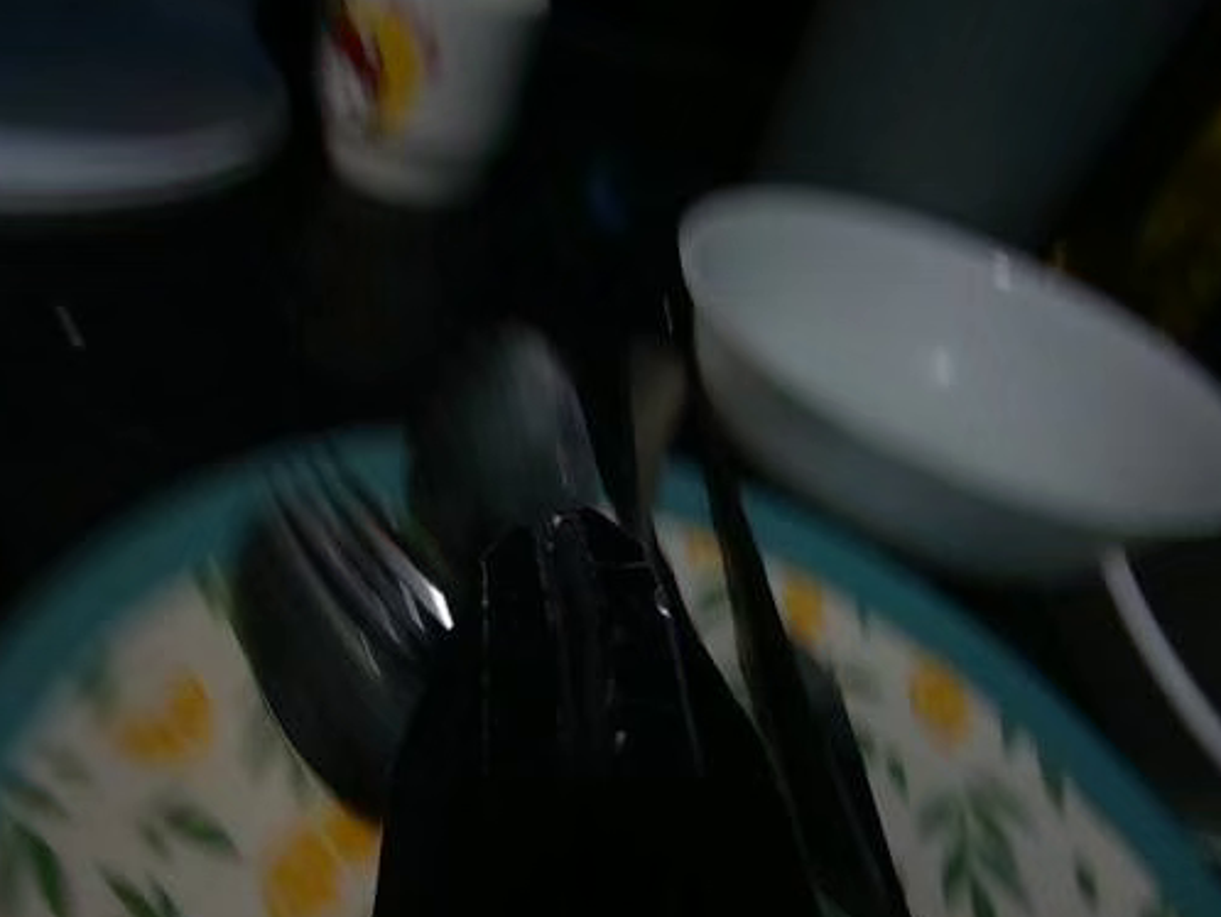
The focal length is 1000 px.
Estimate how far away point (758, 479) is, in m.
0.253
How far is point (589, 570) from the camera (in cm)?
8.7
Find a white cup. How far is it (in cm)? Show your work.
Position in the image: (437, 8)
Edges: (320, 52), (522, 78)
Span in pixels = sqrt((522 - 320)^2 + (78 - 52)^2) = 204 px
Actual span: about 7.5 cm
Distance from the camera = focal length * actual span / span in pixels = 1000 * 7.5 / 204 = 36.8 cm
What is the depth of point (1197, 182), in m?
0.400
